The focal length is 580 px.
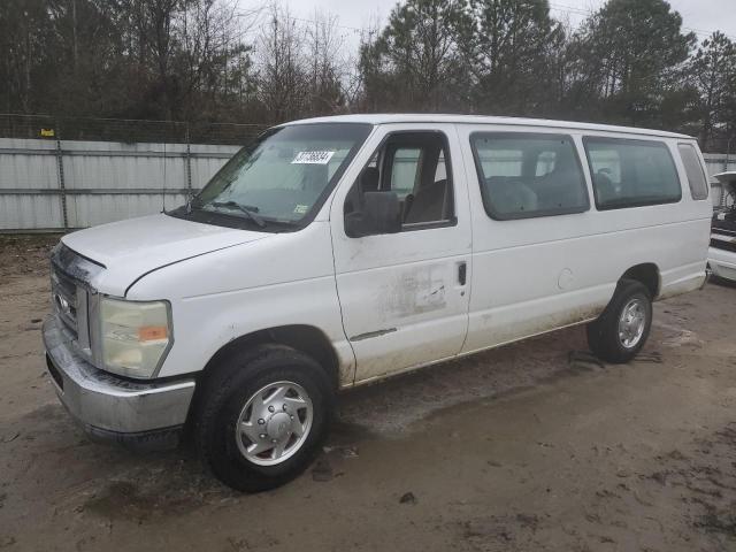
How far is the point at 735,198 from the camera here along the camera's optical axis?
29.9 feet

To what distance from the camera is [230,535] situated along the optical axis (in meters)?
2.83

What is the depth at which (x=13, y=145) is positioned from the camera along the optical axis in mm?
11266

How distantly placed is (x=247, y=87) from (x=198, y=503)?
17.0 metres

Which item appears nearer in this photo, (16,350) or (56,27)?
(16,350)

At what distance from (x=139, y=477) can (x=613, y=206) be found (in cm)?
399

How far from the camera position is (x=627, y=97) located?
84.2ft

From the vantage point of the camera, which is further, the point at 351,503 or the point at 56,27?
the point at 56,27

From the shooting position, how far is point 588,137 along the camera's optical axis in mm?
4680

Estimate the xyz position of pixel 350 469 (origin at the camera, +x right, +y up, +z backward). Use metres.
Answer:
(-0.11, -1.15, -3.44)

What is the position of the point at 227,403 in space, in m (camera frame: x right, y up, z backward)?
(-0.71, -0.64, -2.93)

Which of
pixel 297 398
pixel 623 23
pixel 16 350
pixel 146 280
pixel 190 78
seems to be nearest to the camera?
pixel 146 280

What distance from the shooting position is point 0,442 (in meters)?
3.66

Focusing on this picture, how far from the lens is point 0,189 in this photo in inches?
442

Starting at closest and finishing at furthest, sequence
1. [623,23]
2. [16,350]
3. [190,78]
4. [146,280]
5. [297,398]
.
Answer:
[146,280]
[297,398]
[16,350]
[190,78]
[623,23]

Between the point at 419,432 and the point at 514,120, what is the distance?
91.6 inches

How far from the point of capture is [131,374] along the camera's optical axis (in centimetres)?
271

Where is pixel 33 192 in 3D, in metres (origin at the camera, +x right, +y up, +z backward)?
(-6.56, 1.64, -11.42)

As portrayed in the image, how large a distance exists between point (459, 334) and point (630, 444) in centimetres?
131

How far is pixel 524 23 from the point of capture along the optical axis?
24.0 m

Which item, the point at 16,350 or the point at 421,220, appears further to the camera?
the point at 16,350

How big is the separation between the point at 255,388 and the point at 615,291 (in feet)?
11.1

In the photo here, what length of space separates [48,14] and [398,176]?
18872 millimetres
